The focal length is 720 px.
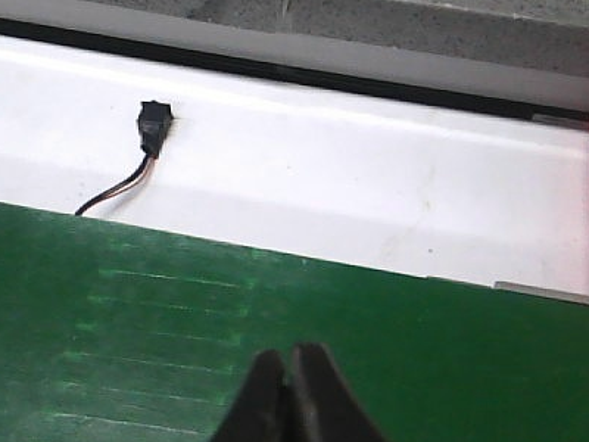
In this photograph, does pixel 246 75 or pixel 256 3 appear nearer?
pixel 256 3

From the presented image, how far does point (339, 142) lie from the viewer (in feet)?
1.632

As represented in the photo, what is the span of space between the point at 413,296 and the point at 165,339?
122 mm

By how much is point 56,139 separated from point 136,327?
0.204m

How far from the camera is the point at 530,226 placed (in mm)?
461

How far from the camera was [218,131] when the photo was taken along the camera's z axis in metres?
0.502

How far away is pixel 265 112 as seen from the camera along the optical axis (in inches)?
20.18

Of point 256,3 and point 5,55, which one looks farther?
point 5,55

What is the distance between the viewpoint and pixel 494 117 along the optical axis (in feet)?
1.676

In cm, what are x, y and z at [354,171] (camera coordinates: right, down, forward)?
(4.0, -3.3, 48.4)

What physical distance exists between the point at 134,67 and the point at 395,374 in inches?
12.56

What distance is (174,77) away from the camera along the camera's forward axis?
53.1cm

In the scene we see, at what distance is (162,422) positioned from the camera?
32.7 cm

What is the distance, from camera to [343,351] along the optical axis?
1.128 feet

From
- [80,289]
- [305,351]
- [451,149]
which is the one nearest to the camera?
[305,351]

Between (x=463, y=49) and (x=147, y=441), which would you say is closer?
(x=147, y=441)

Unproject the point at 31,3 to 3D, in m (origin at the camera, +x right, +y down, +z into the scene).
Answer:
(-0.192, -0.159, 0.526)

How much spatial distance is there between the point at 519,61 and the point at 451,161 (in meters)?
0.077

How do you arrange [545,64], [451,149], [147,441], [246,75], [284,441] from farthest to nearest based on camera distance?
[246,75] > [451,149] > [545,64] > [147,441] > [284,441]

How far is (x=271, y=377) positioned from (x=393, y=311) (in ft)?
0.845

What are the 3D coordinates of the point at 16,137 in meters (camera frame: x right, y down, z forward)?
(-0.193, -0.058, 0.501)

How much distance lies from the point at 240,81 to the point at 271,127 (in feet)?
0.162

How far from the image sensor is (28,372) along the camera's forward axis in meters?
0.339
